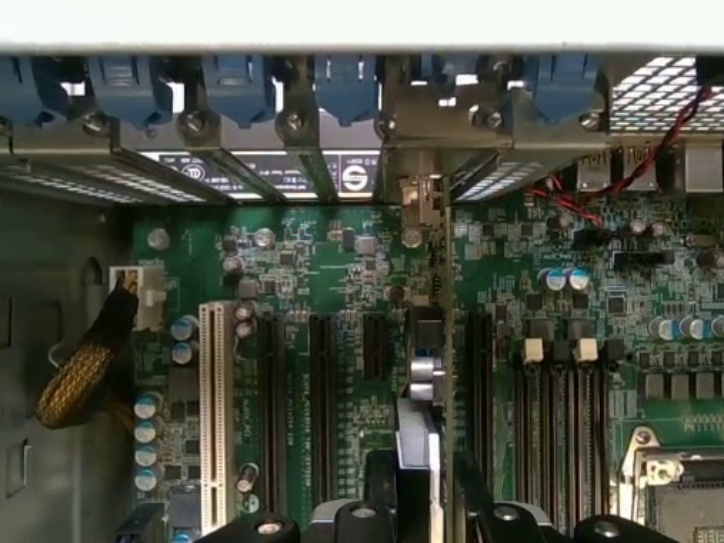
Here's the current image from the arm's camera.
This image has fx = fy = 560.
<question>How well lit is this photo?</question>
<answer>The board is lit well enough to see its parts, though the left side of the case is dim and the strip along the top is blown out to white.</answer>
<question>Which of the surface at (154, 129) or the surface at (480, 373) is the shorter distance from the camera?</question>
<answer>surface at (154, 129)</answer>
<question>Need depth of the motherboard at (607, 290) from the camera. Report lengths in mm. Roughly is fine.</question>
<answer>224</answer>
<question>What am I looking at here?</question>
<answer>This is a view down into an open desktop computer or server, showing its green main board, expansion slots and part of a robotic gripper.</answer>
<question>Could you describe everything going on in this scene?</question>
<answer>A green circuit board sits inside a metal computer case, with a cream-coloured slot and several dark slots running up and down across it. Blue clips line the top edge above metal slot covers, and a bundled cable in gold and black mesh plugs into a white connector on the left. Black gripper parts reach in from the bottom, around an upright card near the middle.</answer>
